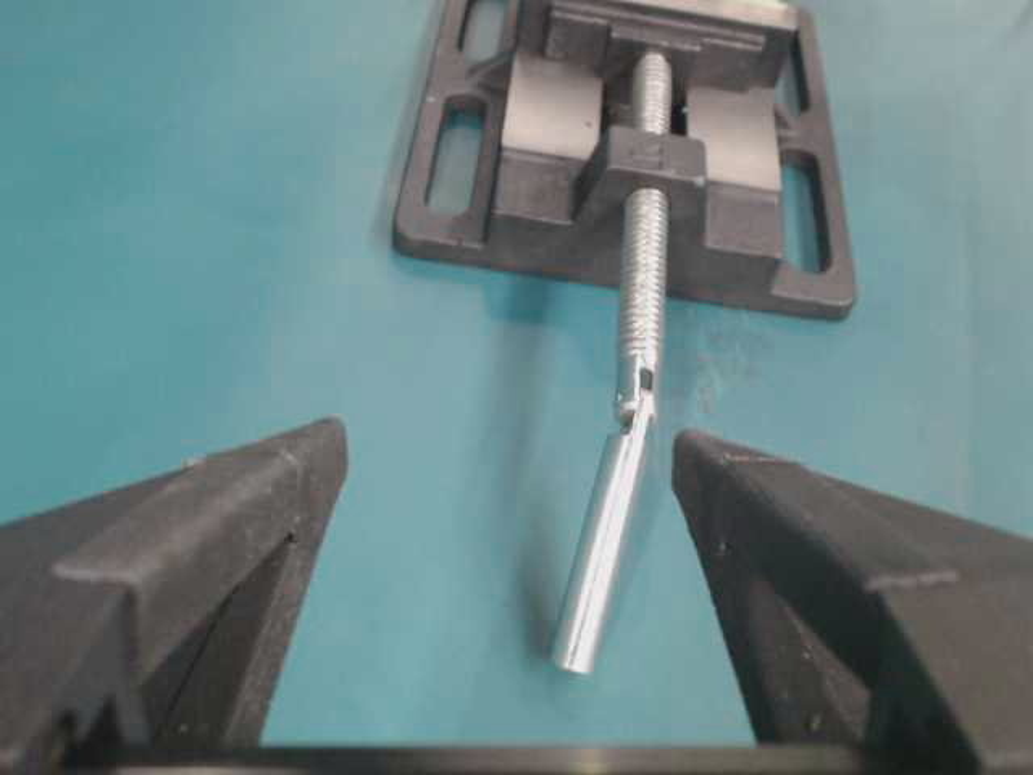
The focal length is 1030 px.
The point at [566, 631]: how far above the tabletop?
2.0 cm.
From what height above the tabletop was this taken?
26.8 cm.
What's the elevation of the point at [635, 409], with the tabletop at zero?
4.9 cm.
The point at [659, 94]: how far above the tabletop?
3.8 cm.
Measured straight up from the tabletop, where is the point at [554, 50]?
3.2 cm.
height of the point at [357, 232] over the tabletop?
0.0 cm.
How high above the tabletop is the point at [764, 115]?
2.7 cm.
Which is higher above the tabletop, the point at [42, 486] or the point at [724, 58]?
The point at [724, 58].
